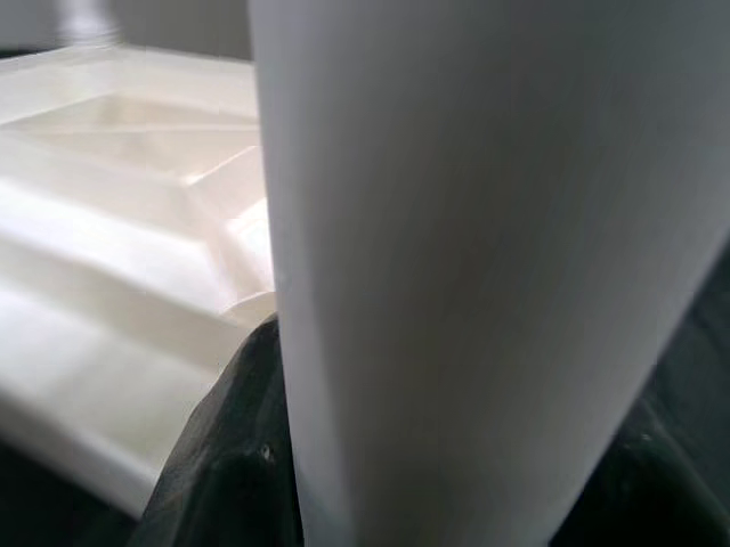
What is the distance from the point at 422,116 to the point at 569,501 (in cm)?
5.3

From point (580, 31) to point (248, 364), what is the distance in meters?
0.057

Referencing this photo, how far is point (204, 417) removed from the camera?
62mm

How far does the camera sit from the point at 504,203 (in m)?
0.047

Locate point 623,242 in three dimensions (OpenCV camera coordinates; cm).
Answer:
(2.9, -0.3, 5.2)

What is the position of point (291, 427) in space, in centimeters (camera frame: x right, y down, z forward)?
(-1.0, 2.2, 6.3)

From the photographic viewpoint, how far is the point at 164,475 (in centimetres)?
5.9

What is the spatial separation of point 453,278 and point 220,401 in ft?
0.119

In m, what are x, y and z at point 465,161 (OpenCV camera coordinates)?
(0.010, -0.011, 0.045)

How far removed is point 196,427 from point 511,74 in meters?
0.057

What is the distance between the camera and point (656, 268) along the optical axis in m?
0.066

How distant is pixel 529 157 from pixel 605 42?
0.011 metres

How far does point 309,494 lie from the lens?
6.3 cm

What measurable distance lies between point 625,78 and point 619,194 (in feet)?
0.039

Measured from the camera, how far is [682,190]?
2.06 inches

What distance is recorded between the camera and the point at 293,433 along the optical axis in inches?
2.49

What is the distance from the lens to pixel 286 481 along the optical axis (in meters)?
0.059

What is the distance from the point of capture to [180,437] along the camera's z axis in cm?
6.4
